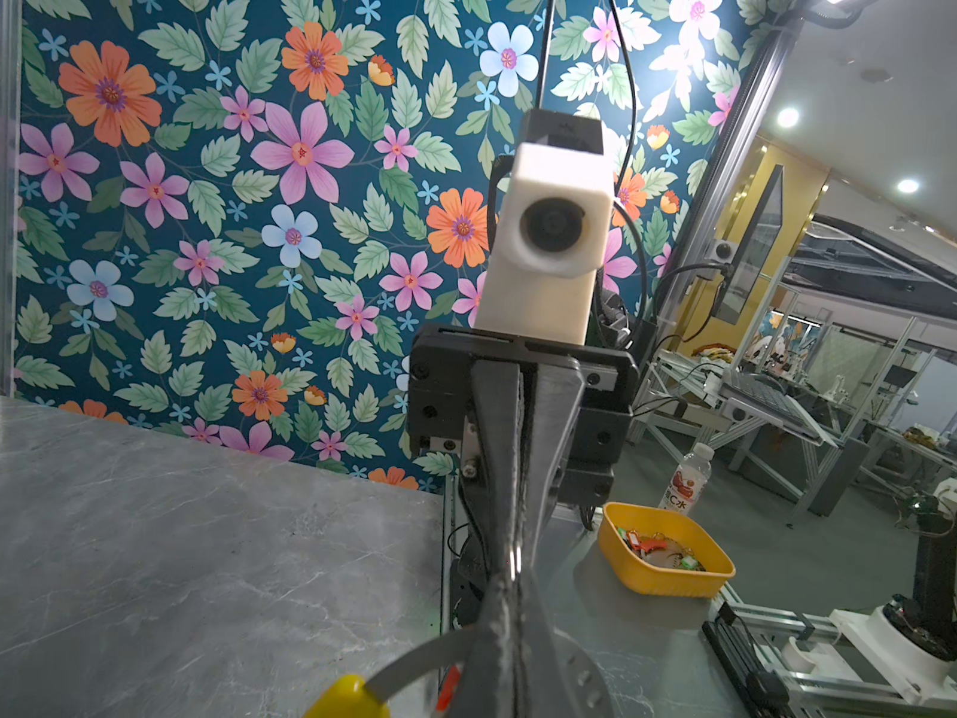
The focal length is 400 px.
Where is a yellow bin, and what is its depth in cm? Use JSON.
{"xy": [649, 579], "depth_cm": 67.2}
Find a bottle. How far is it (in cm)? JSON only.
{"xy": [692, 472], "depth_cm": 89.1}
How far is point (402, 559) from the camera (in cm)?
58.4
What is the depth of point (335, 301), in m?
0.685
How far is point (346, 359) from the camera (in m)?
0.716
